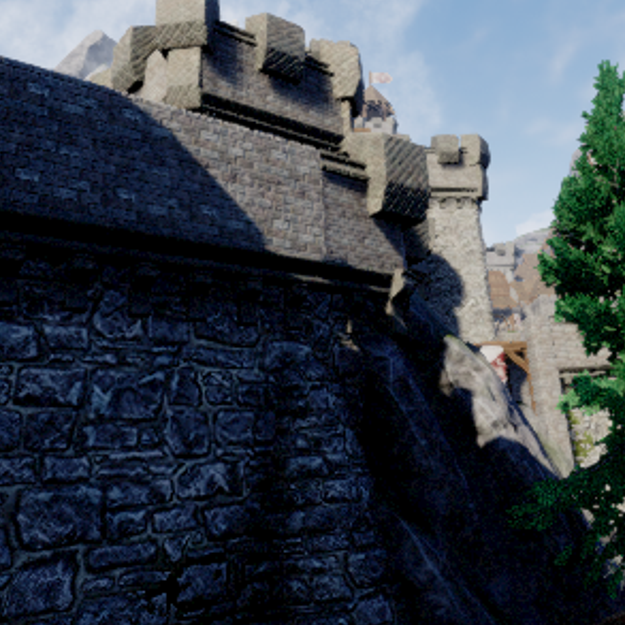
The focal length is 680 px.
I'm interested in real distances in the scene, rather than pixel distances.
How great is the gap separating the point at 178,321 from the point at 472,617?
6.95 metres

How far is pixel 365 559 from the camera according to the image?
1181 centimetres

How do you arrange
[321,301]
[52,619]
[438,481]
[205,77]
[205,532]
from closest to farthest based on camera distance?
[52,619]
[205,532]
[438,481]
[321,301]
[205,77]

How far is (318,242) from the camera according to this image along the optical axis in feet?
45.1

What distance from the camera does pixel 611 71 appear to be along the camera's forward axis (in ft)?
42.9

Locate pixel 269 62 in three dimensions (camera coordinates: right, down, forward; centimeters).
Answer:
(-118, -726, 1919)

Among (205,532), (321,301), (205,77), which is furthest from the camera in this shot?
(205,77)

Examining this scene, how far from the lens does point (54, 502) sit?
10.7m

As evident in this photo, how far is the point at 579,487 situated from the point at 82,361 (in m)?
8.15

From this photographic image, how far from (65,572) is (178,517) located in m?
1.70

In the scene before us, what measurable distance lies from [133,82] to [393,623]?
15623mm

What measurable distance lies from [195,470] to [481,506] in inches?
222

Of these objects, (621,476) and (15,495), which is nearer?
(15,495)

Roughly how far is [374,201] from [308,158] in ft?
5.73

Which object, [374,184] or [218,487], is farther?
[374,184]

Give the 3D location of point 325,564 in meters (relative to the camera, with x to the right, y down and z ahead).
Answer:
(0.31, 3.91, 11.70)

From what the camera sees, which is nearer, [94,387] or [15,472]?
[15,472]

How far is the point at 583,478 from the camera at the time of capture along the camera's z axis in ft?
37.3

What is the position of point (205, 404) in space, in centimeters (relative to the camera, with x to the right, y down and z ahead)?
(-170, 144, 1226)

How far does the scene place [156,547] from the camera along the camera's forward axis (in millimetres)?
11366

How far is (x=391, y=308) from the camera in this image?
578 inches

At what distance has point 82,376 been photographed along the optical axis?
1123 cm

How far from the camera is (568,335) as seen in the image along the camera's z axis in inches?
1246
